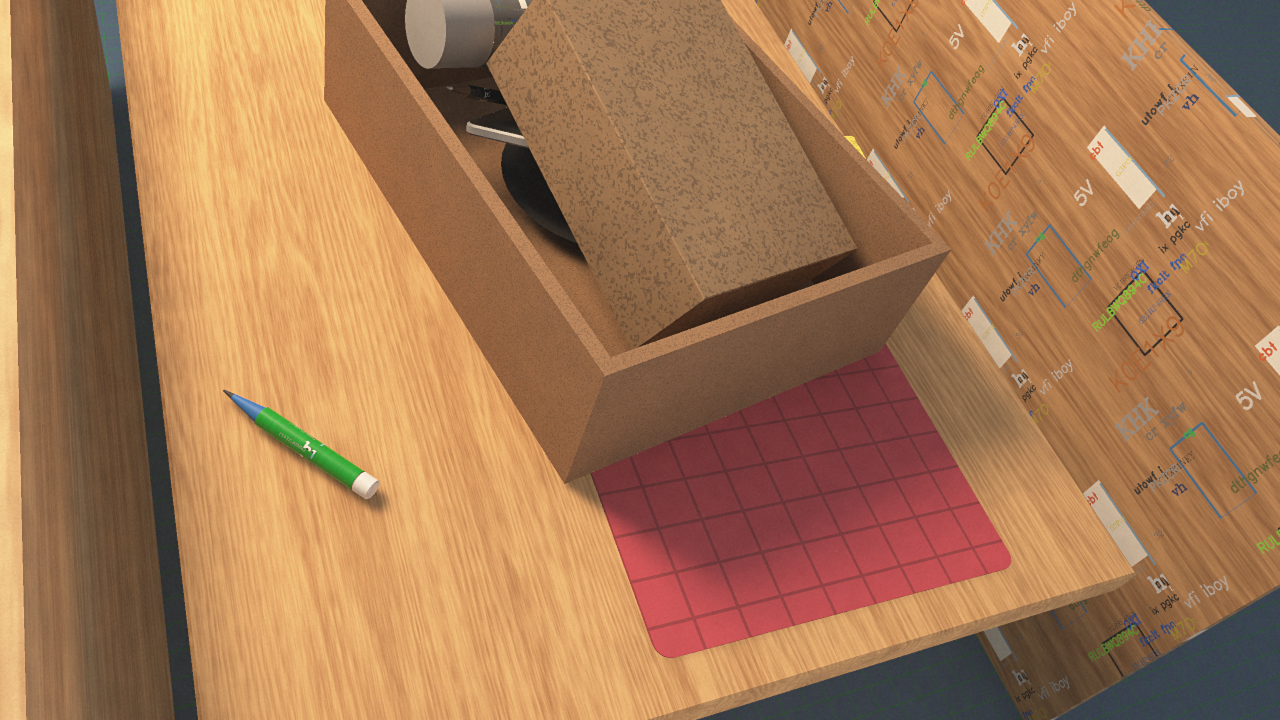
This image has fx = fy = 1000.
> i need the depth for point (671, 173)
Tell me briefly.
In camera coordinates, point (671, 173) has a depth of 664 mm.
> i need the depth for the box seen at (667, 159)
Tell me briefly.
In camera coordinates, the box seen at (667, 159) has a depth of 667 mm.
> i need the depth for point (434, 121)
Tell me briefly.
In camera coordinates, point (434, 121) has a depth of 660 mm.
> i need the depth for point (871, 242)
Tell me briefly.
In camera coordinates, point (871, 242) has a depth of 764 mm.
